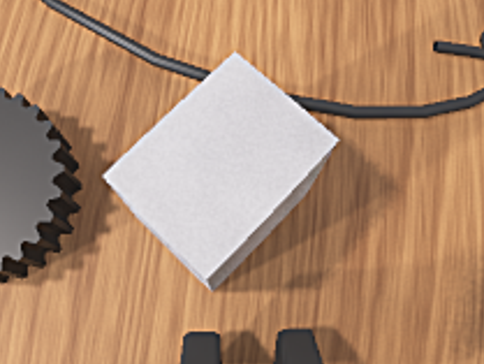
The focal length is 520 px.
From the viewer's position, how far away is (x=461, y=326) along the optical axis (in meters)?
0.14

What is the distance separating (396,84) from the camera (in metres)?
0.16

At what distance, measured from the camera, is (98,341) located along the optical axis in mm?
138

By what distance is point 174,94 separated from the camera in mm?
158

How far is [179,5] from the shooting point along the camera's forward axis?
0.17 metres
